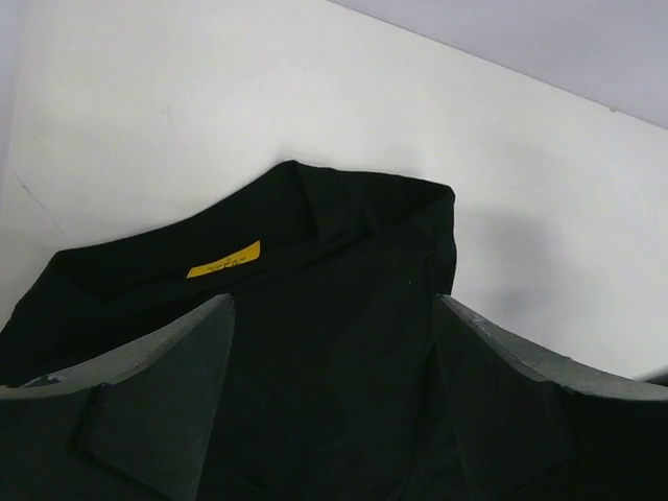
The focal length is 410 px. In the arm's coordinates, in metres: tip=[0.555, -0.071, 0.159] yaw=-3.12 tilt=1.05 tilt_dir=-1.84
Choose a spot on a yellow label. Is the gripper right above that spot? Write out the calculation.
Yellow label: pixel (223, 261)
Going straight down, the gripper lands at: (249, 301)
Offset right in the image ≈ -0.015 m
Offset up in the image ≈ 0.025 m
Image right, in the arm's axes = (cos(yaw), sin(yaw)) = (cos(-3.12), sin(-3.12)) = (-1.000, -0.022)
Image up, in the arm's axes = (-sin(yaw), cos(yaw)) = (0.022, -1.000)
Move = offset right * image right + offset up * image up = -0.015 * (-1.000, -0.022) + 0.025 * (0.022, -1.000) = (0.016, -0.025) m
Goal = tip + move = (0.555, -0.071) + (0.016, -0.025) = (0.571, -0.096) m
Length of the move = sqrt(0.016^2 + (-0.025)^2) = 0.030 m
Lined up (within 0.02 m)? 0.030 >= 0.02, so no
